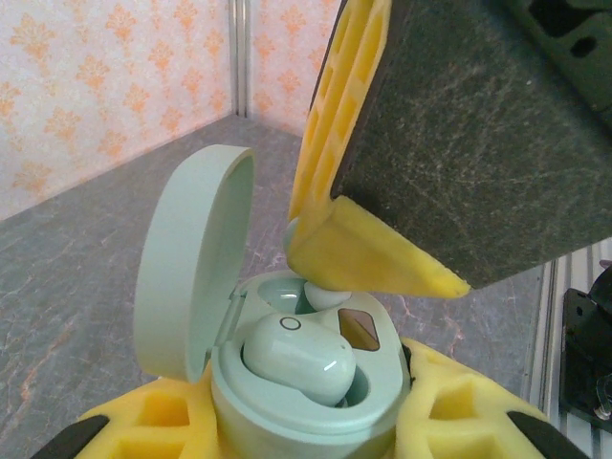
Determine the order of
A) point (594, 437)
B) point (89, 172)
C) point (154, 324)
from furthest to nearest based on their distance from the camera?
point (89, 172) → point (594, 437) → point (154, 324)

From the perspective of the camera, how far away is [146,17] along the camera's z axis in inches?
25.19

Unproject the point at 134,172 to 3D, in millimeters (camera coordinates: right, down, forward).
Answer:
(-299, -104, 670)

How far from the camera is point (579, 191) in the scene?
0.056 m

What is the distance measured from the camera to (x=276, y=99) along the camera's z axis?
0.879m

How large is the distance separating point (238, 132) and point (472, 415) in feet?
2.692

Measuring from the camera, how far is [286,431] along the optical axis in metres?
0.058

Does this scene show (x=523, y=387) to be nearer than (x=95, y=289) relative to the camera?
Yes

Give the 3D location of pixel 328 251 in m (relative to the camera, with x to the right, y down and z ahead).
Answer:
(0.005, 0.004, 0.075)

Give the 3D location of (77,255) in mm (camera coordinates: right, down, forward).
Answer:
(-302, 34, 504)

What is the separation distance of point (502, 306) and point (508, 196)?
51.2cm

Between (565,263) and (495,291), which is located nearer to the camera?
(495,291)

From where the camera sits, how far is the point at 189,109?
0.803 m

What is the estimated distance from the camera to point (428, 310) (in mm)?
483

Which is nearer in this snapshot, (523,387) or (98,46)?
(523,387)

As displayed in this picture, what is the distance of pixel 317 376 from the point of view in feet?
0.209

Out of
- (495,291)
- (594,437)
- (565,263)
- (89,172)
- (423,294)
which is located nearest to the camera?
(423,294)

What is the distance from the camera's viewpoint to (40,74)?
1.745ft

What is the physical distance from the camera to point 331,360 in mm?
65

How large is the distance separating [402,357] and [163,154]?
734 mm

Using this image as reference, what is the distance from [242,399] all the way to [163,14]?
0.768 metres
